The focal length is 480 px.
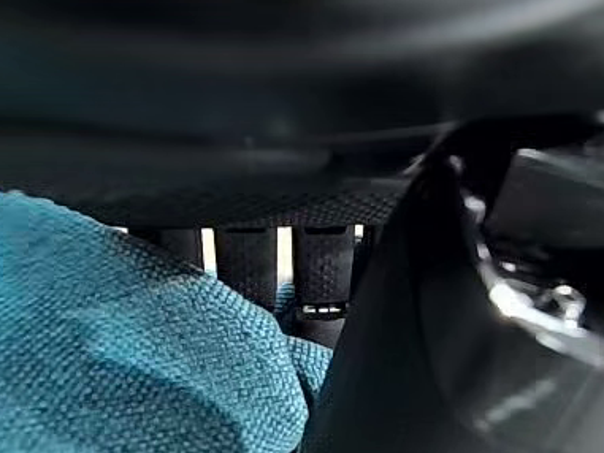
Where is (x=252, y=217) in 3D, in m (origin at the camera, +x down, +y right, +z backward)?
(-0.002, -0.010, -0.096)

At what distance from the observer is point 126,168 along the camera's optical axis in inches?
2.98

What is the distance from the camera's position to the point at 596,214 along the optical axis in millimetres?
62

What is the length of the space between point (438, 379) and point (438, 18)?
0.141ft

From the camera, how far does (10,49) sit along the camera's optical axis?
0.066 metres

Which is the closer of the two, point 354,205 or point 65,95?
point 65,95

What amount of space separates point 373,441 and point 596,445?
3.2 cm

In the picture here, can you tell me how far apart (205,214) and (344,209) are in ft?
0.089

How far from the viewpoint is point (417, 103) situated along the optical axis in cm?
6.0

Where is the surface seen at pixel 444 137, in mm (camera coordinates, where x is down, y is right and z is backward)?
(-12, 19, -66)

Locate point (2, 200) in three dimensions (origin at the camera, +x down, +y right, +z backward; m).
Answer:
(-0.005, -0.056, -0.092)

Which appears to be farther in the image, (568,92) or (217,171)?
(217,171)

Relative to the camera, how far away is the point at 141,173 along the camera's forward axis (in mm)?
79

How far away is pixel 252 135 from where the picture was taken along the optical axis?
72mm

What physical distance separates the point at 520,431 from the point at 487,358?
10 mm

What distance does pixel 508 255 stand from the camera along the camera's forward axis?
2.60 inches

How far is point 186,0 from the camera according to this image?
68mm

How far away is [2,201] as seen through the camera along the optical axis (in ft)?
0.301

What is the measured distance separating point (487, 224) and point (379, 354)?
24 mm

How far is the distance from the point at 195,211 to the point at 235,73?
0.103 ft
